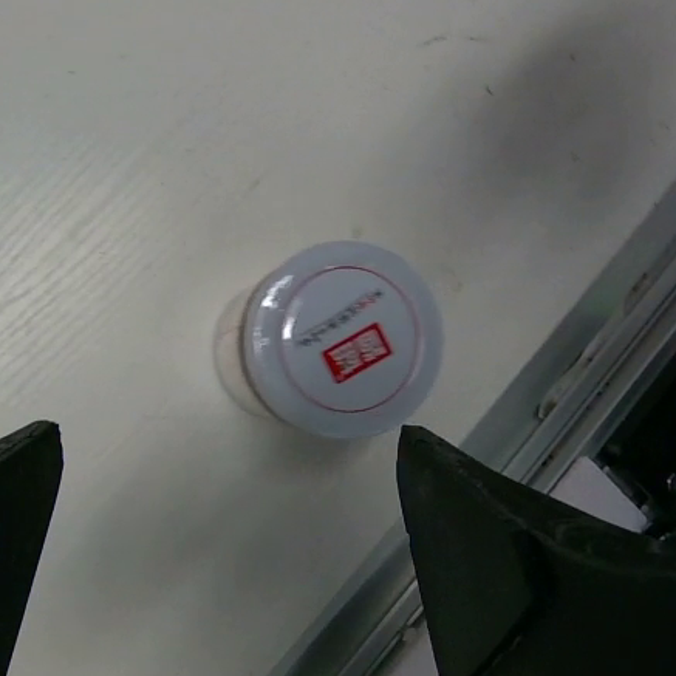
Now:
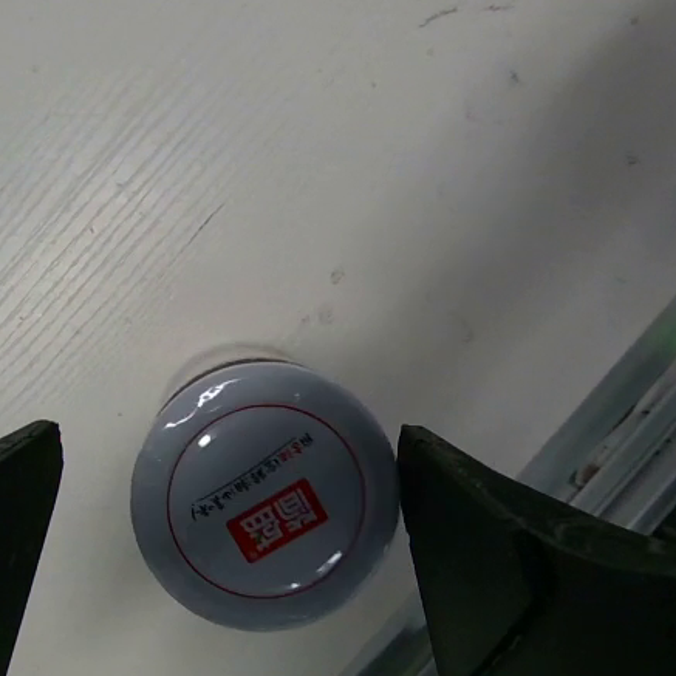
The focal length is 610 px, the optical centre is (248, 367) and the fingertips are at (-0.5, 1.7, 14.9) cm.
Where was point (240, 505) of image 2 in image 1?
[331, 339]
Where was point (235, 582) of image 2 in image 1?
[330, 398]
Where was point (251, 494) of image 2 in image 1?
[339, 331]
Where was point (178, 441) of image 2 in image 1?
[277, 309]
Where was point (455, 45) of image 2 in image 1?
[444, 64]
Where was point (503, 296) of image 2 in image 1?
[480, 255]
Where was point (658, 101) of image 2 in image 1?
[592, 114]
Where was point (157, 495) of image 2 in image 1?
[271, 345]
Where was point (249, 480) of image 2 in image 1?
[337, 321]
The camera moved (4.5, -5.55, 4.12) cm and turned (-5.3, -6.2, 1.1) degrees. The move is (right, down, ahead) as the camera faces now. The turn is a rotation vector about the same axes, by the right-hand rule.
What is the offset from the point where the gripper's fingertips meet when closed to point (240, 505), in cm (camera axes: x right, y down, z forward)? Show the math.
Same point in image 1: (331, 339)
Lens distortion: small
Corrected for the turn = (331, 339) rotated by (5.3, 6.2, -1.1) degrees = (399, 279)
Shift in y = 279 − 505 = -226 px
Pixels from centre = 279 − 367 = -88 px
Depth = (focal length × move down − pixels from centre × move ahead) / shift = (610 × (-5.55) − (-88) × 4.12) / (-226) = (-3385.5 − (-362.56)) / (-226) = -3022.94 / (-226) = 13.4 cm
Right of the camera = (x − centre x) × depth / focal length = (240 − 248) × 13.4 / 610 = -0.2 cm
Down from the camera = (y − centre y) × depth / focal length = (505 − 367) × 13.4 / 610 = 3.0 cm
From the fingertips = (right, down, depth) − fingertips = (-0.2, 3.0, 13.4) − (-0.5, 1.7, 14.9) = (0.3, 1.3, -1.5) cm
If I closed now, would that point be between the fingertips? yes
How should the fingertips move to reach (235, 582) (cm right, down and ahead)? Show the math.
Same point in image 1: (330, 398)
Lens distortion: small
Corrected for the turn = (330, 398) rotated by (5.3, 6.2, -1.1) degrees = (399, 339)
Shift in y = 339 − 582 = -243 px
Pixels from centre = 339 − 367 = -28 px
Depth = (focal length × move down − pixels from centre × move ahead) / shift = (610 × (-5.55) − (-28) × 4.12) / (-243) = (-3385.5 − (-115.36)) / (-243) = -3270.14 / (-243) = 13.5 cm
Right of the camera = (x − centre x) × depth / focal length = (235 − 248) × 13.5 / 610 = -0.3 cm
Down from the camera = (y − centre y) × depth / focal length = (582 − 367) × 13.5 / 610 = 4.8 cm
From the fingertips = (right, down, depth) − fingertips = (-0.3, 4.8, 13.5) − (-0.5, 1.7, 14.9) = (0.2, 3.1, -1.4) cm
If I closed now, would that point be between the fingertips? maybe
